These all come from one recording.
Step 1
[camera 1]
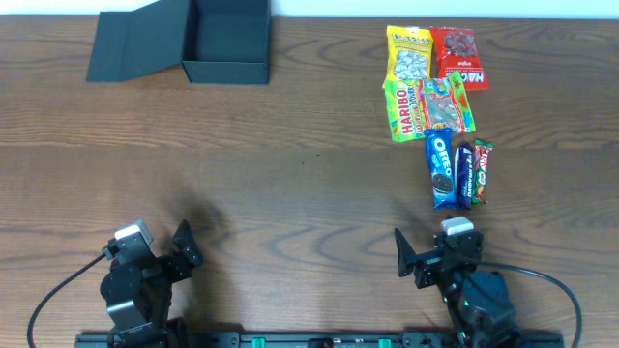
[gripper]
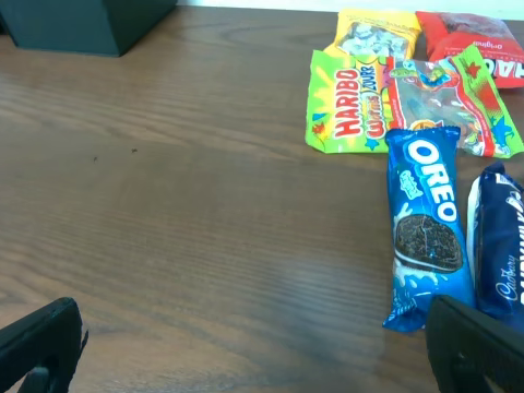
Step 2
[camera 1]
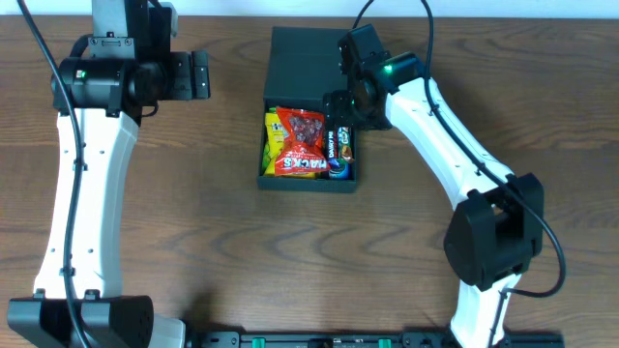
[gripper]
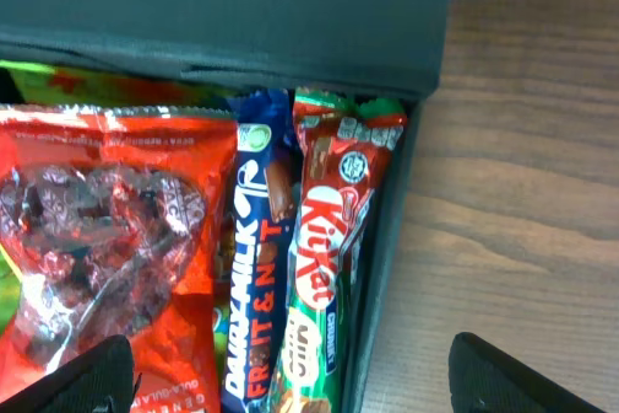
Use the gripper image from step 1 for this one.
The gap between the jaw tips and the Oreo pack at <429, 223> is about 6.4 inches.
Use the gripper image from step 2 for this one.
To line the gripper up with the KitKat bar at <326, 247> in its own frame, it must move 0.4 inches up.
